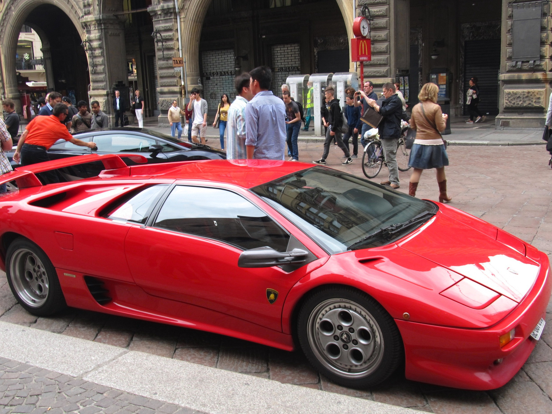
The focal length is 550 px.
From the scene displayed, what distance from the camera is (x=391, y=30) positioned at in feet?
54.7

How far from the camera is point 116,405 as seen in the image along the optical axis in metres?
2.93

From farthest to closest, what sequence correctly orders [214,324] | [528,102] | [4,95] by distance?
[4,95] > [528,102] > [214,324]

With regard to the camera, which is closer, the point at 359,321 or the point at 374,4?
the point at 359,321

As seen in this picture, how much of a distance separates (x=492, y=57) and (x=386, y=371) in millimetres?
19372

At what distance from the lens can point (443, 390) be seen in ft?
10.2

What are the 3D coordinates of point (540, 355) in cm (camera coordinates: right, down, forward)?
(161, 90, 338)

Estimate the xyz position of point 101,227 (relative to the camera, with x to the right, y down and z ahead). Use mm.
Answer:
(-1229, 147, 3882)

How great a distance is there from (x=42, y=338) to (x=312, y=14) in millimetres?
21451

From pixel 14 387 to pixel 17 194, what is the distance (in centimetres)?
194

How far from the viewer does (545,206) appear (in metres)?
7.17

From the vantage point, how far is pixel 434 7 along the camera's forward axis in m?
20.2

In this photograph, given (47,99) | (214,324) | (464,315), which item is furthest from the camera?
(47,99)

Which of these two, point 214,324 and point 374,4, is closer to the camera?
point 214,324

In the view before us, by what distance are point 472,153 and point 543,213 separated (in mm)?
5889

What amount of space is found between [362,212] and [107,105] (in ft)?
72.1

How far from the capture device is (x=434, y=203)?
4347mm

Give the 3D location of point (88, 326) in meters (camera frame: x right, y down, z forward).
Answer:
(-1.44, 0.92, 4.24)

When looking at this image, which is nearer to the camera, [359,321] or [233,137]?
[359,321]

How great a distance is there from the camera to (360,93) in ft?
34.1

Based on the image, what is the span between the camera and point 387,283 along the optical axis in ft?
9.70

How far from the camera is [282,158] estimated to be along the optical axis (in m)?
5.88

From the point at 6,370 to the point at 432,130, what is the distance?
18.9 ft
